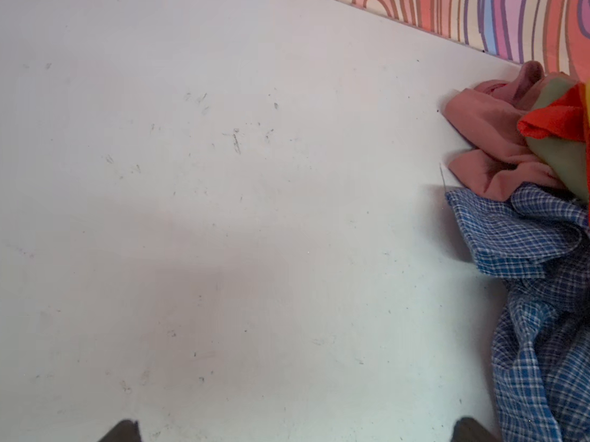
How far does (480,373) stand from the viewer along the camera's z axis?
239mm

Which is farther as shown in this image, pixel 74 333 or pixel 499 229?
pixel 499 229

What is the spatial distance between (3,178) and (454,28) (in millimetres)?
481

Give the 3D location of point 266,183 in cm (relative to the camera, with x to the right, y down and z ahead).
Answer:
(-2.1, -2.5, 26.2)

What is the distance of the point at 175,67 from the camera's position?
28.9cm

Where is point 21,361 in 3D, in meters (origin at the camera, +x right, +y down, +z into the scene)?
(-0.135, 0.065, 0.174)

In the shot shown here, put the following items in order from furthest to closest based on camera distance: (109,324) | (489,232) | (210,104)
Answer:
(210,104), (489,232), (109,324)

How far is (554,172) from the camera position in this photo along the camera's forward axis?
0.861 feet

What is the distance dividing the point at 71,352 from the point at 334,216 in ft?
0.590

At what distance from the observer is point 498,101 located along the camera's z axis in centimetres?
33.9

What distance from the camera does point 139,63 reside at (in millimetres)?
281

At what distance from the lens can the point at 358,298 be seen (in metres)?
0.240

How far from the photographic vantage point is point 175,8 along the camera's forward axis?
32.0cm

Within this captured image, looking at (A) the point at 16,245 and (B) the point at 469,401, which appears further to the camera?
(B) the point at 469,401

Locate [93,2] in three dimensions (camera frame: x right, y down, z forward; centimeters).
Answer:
(-16.2, -16.4, 29.7)

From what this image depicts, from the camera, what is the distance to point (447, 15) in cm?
44.0

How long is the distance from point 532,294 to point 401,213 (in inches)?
4.08

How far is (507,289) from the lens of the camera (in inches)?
10.90

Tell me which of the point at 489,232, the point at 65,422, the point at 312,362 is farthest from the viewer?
the point at 489,232

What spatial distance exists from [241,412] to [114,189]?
0.488ft

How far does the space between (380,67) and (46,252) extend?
319 millimetres

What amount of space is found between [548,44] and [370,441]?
50.0 cm

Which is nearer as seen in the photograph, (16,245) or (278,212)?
(16,245)
